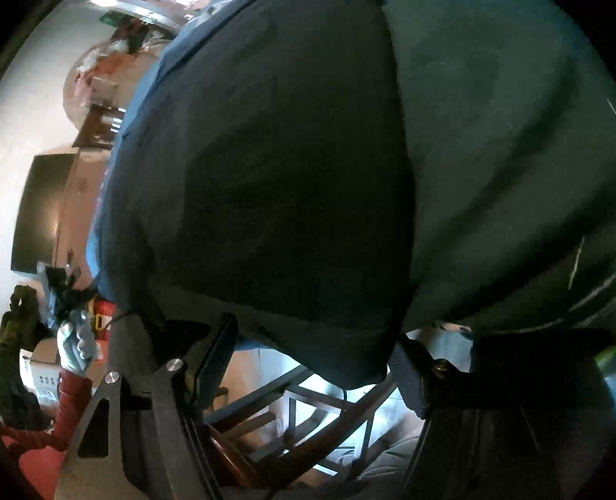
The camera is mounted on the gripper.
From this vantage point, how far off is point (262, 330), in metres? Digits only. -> 0.125
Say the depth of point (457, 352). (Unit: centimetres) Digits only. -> 47.5
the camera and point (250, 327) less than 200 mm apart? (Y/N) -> Y.
